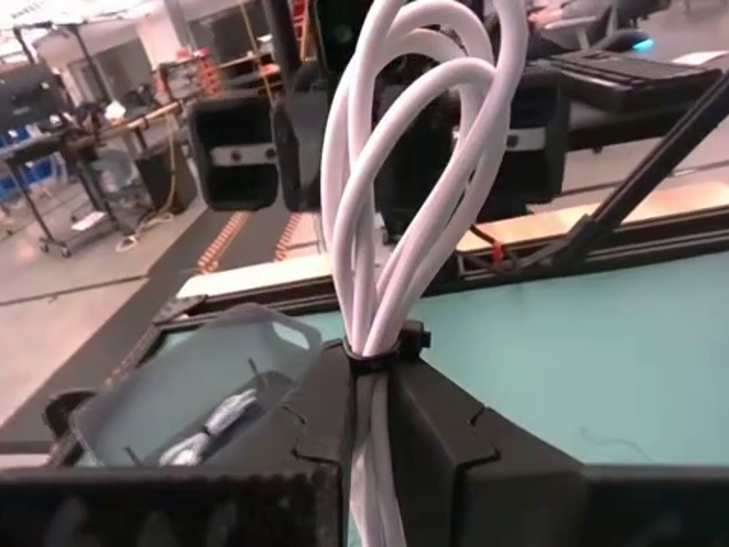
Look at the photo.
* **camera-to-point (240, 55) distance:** 4.76 metres
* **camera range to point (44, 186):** 4.49 metres
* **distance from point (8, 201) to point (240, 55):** 2.81 metres
